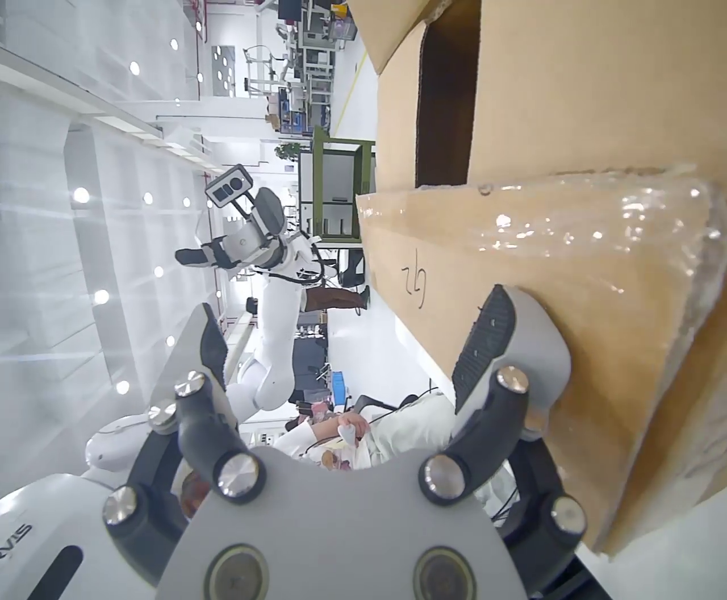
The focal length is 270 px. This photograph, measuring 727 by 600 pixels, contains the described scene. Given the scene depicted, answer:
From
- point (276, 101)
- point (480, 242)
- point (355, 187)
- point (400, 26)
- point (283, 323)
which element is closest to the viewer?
point (480, 242)

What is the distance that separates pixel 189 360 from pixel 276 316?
1.448ft

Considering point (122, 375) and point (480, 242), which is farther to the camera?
point (122, 375)

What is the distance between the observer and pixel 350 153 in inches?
72.36

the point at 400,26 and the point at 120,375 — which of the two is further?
the point at 120,375

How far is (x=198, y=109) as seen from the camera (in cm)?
523.7

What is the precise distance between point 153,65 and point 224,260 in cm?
704.7

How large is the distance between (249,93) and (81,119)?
9.942 feet

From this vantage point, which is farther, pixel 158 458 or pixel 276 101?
pixel 276 101

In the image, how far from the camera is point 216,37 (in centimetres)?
531.5

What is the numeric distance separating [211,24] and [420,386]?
7810mm

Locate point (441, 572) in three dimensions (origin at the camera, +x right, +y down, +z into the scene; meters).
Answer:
(0.016, 0.051, 0.044)

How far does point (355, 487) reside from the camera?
2.21 inches

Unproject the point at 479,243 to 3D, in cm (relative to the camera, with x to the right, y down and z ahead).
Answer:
(5.5, -2.0, 11.7)

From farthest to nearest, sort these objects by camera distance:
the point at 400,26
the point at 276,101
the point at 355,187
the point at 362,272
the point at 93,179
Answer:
the point at 276,101 > the point at 93,179 > the point at 362,272 > the point at 355,187 > the point at 400,26

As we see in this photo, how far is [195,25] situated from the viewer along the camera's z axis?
5201mm

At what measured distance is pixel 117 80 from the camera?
4088mm

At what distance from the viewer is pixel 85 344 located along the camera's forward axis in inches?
160.21

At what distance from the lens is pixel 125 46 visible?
409.1 centimetres

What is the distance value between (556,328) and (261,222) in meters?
0.337

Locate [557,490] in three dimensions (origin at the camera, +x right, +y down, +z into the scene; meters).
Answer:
(0.054, 0.053, 0.065)

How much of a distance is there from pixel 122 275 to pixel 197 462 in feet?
20.135

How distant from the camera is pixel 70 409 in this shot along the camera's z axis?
148.16 inches
